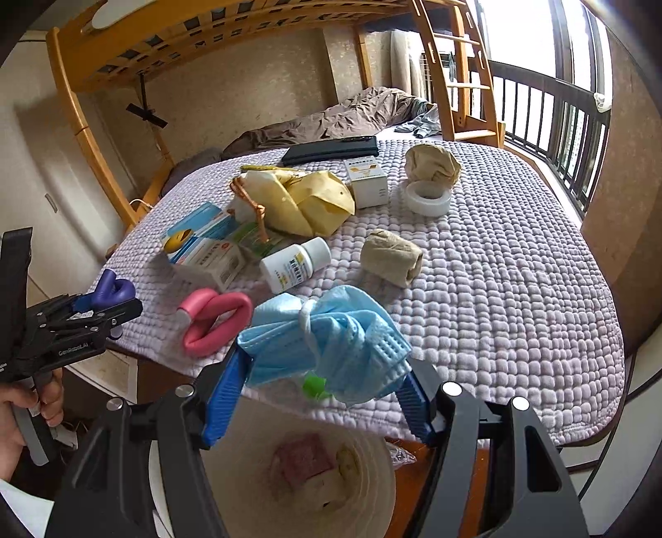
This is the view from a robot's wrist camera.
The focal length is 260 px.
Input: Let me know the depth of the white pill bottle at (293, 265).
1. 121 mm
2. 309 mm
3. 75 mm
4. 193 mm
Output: 4
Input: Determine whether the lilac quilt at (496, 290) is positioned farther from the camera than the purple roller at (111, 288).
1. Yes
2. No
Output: 2
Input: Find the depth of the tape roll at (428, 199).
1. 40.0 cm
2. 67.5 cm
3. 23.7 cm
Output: 3
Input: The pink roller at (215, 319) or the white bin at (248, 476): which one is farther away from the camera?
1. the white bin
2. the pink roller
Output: 1
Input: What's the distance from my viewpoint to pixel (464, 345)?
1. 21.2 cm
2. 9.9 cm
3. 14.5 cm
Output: 3
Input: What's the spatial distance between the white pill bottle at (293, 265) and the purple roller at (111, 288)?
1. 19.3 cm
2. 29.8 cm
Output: 1
